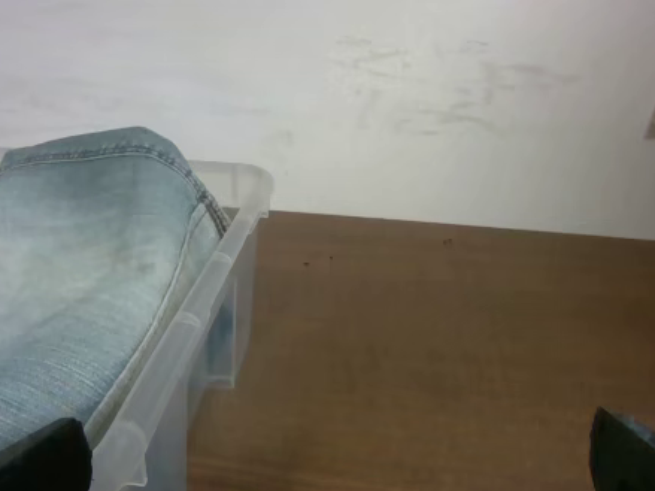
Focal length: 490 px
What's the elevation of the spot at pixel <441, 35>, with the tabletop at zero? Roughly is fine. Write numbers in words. twenty-two centimetres
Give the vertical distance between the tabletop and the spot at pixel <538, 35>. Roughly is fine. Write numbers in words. twenty-two centimetres
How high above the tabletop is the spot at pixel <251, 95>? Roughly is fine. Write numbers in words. fourteen centimetres
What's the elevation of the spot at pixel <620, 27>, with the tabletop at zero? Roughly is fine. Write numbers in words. twenty-four centimetres
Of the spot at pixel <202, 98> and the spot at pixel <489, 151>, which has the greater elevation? the spot at pixel <202, 98>
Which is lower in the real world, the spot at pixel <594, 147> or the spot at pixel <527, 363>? the spot at pixel <527, 363>
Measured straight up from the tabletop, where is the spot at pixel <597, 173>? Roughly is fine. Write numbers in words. eight centimetres
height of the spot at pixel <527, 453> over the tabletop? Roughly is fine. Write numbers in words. zero centimetres
